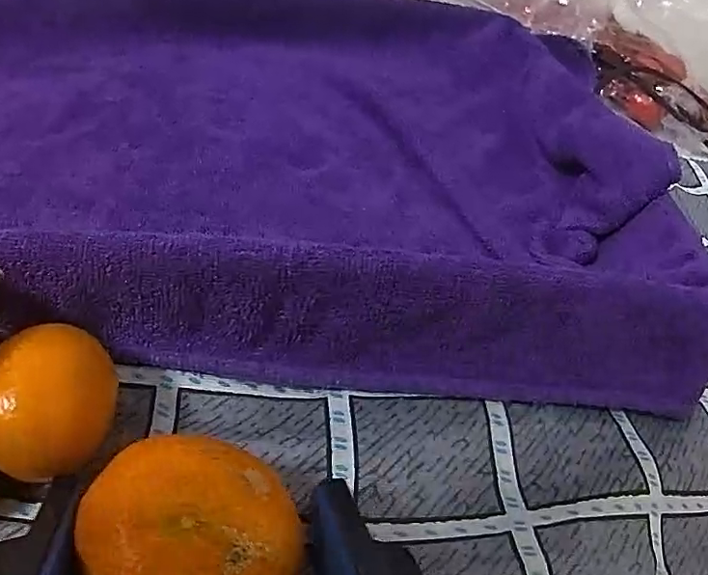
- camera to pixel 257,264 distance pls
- 12.3 centimeters.
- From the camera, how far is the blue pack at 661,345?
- I don't see any blue pack in this image.
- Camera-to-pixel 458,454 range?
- 14.0 centimeters.
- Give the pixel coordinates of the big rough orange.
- 189,544
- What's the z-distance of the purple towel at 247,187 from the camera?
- 19.1 centimeters.
